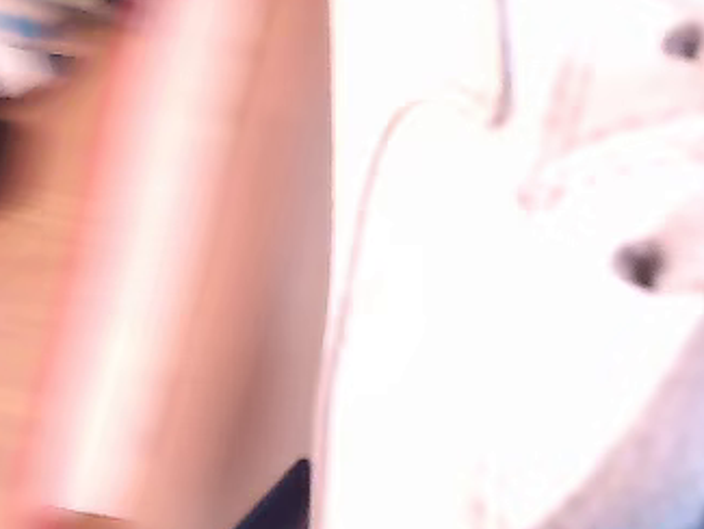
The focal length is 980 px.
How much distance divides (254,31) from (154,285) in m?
0.144

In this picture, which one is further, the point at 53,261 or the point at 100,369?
the point at 53,261

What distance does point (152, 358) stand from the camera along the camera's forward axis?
508 millimetres

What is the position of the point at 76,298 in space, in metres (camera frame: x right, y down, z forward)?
(-0.166, 0.020, 0.590)

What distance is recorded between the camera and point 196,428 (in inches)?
19.01

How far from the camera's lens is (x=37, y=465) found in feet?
1.853

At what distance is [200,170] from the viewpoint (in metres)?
0.521

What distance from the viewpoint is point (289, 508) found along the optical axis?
0.370ft

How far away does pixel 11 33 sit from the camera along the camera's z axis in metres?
0.622

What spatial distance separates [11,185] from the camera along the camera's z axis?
671 millimetres

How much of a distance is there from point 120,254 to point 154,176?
0.148ft

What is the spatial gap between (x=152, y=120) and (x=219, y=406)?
6.21 inches

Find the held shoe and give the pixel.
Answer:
(533, 302)

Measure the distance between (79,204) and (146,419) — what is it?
6.80 inches

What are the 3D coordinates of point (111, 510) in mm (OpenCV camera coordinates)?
(-123, 126, 502)

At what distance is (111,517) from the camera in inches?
19.84
